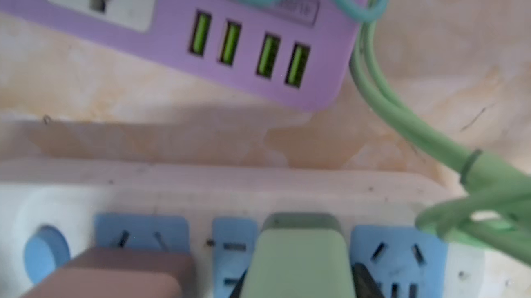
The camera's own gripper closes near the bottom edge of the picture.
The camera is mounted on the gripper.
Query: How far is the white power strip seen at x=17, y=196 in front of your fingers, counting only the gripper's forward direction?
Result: 1.3 centimeters forward.
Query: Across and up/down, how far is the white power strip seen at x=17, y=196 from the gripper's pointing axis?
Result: You'd move 9.8 centimeters left and 2.4 centimeters up.
